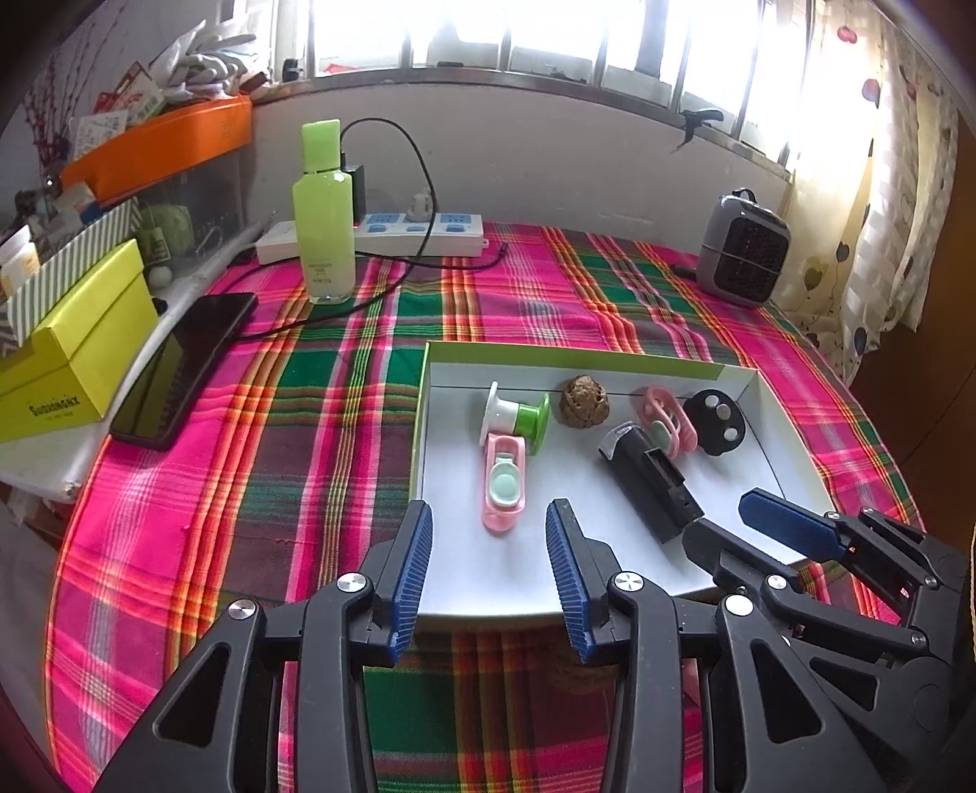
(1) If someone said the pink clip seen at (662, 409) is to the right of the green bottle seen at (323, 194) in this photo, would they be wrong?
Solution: no
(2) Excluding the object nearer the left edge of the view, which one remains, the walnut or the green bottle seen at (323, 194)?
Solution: the walnut
